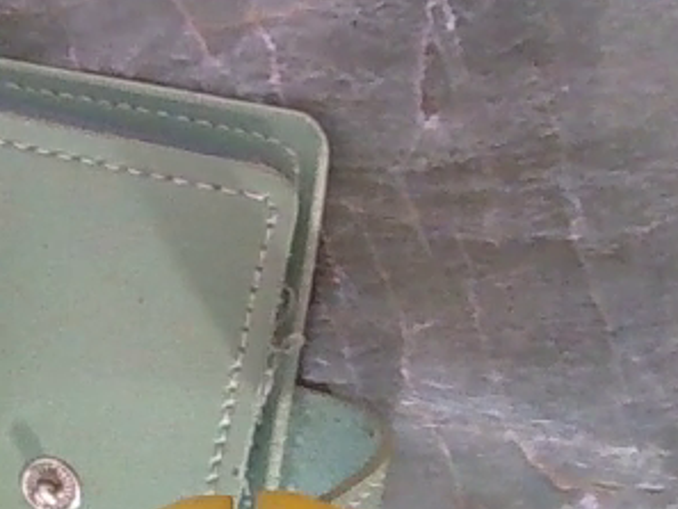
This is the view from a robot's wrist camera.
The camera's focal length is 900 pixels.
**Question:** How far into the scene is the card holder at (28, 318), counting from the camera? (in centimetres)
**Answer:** Approximately 11.7 centimetres.

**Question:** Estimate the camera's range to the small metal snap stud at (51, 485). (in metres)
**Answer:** It's about 0.126 metres away.

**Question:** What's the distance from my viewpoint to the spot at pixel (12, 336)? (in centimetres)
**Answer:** Maybe 11.8 centimetres.

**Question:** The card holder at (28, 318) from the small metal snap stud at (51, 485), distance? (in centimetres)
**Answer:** Just about 2.6 centimetres.

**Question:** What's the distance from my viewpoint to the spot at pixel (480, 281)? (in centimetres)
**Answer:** Maybe 12.6 centimetres.

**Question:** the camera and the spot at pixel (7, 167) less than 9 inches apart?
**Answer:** Yes.

